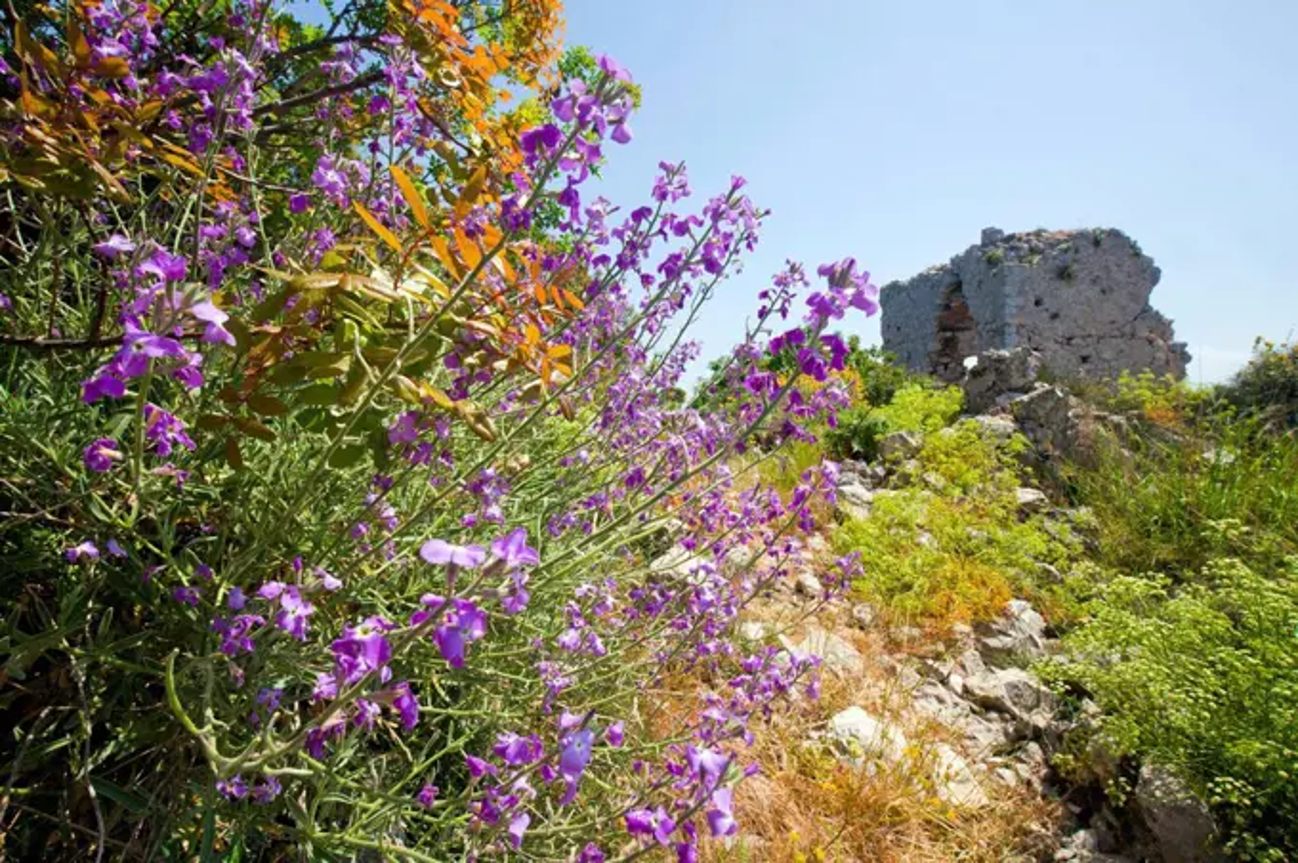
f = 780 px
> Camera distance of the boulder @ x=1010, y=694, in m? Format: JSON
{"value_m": 2.48}
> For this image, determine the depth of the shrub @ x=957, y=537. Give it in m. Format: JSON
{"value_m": 3.48}
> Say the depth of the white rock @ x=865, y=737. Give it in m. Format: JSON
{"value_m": 2.13}
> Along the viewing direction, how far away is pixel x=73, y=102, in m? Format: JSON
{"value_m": 1.08}
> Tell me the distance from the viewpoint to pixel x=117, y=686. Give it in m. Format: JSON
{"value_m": 1.23}
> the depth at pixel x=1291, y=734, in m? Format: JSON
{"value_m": 1.74}
